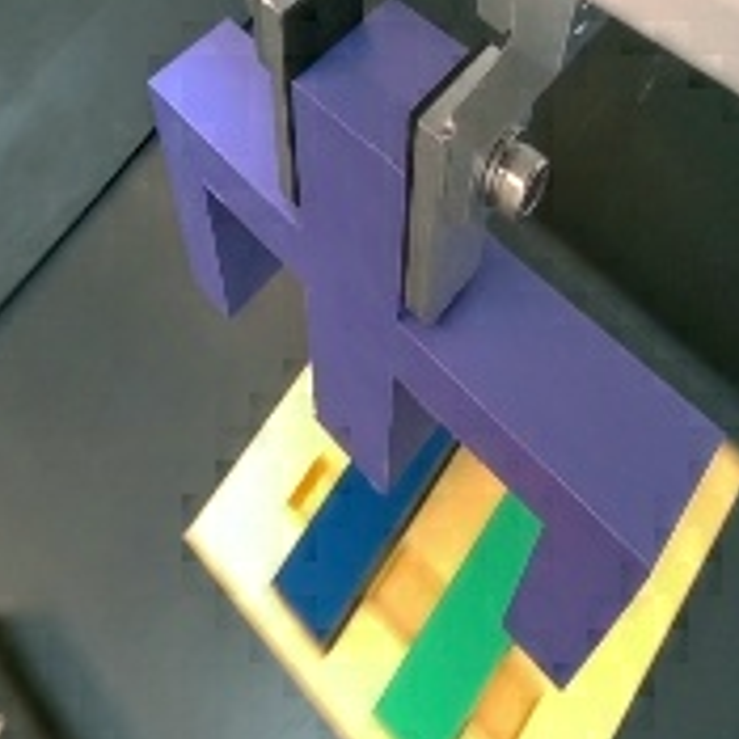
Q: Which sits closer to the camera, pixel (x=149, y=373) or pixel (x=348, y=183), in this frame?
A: pixel (x=348, y=183)
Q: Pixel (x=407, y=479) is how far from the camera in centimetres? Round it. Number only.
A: 36
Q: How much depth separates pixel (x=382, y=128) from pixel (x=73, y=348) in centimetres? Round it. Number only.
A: 36
